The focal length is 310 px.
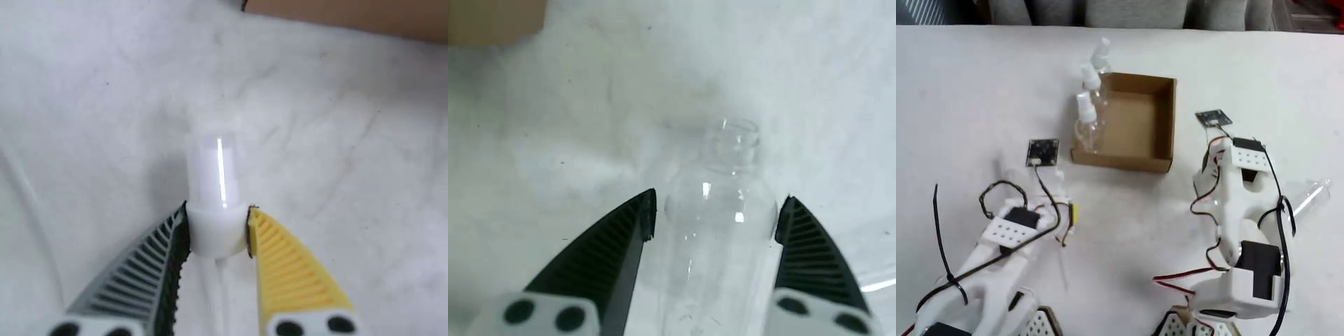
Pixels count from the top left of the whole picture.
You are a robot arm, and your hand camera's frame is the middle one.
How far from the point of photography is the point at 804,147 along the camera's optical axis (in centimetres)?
13.6

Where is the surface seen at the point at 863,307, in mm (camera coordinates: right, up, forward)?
(45, -34, 77)

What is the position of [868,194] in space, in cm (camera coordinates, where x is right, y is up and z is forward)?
(8.6, -1.2, 14.3)

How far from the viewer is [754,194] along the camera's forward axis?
14.4cm

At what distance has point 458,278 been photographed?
17.3 centimetres

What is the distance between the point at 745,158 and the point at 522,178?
10.3 cm

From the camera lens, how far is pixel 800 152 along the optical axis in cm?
13.7

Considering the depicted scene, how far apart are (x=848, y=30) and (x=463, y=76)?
0.497 feet

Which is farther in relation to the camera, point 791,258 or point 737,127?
point 737,127

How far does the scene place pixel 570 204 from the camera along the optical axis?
152 millimetres

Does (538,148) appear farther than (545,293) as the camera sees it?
Yes

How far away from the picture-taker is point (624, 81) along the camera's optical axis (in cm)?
12.7

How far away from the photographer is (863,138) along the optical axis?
13.3 centimetres

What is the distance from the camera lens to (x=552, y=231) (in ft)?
0.52

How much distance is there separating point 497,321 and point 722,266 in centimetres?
11.2

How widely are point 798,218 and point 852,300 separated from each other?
1.57 inches

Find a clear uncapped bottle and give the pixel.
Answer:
[722,199]

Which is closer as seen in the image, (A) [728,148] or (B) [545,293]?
(B) [545,293]
